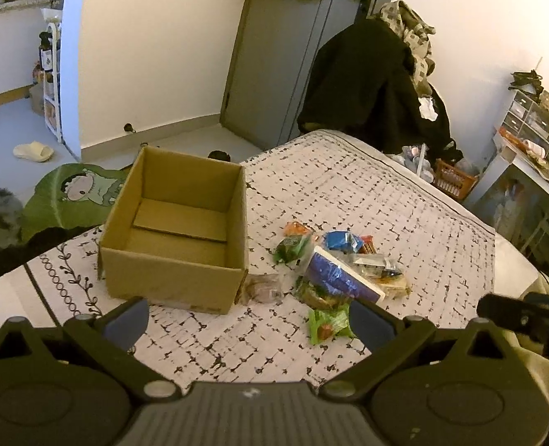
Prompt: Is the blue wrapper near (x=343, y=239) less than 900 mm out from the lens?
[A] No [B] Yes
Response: B

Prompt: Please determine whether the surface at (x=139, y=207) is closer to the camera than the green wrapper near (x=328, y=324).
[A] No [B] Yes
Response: A

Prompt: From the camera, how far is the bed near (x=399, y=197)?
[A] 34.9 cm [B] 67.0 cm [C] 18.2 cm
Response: B

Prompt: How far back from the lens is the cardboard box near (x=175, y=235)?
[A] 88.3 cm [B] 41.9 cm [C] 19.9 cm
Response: B

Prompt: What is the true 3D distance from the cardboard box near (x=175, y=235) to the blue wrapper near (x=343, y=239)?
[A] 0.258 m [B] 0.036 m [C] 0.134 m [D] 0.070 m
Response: A

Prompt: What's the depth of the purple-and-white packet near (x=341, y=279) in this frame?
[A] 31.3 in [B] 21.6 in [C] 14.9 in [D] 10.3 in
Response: C

